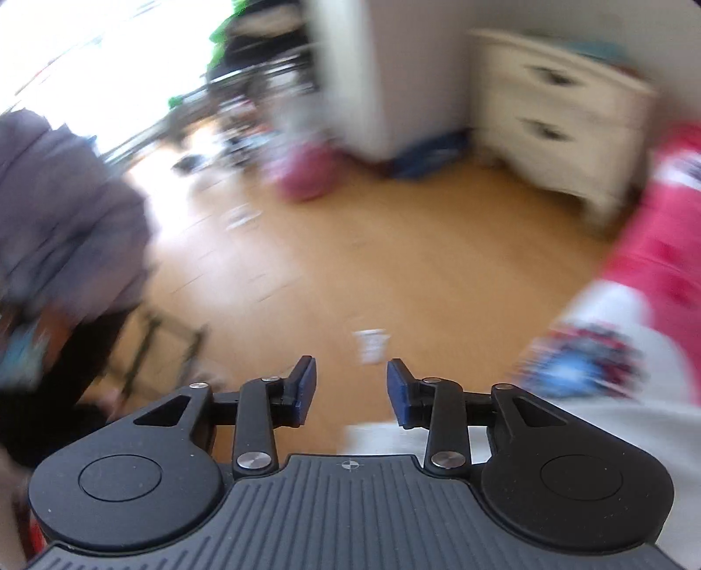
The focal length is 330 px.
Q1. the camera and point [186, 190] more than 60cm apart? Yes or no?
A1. Yes

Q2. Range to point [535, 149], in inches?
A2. 33.5in

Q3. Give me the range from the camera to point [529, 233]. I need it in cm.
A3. 86.0cm

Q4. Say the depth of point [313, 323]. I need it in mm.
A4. 794mm

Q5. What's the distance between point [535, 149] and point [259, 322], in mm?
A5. 972mm

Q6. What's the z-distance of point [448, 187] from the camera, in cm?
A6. 103.4cm

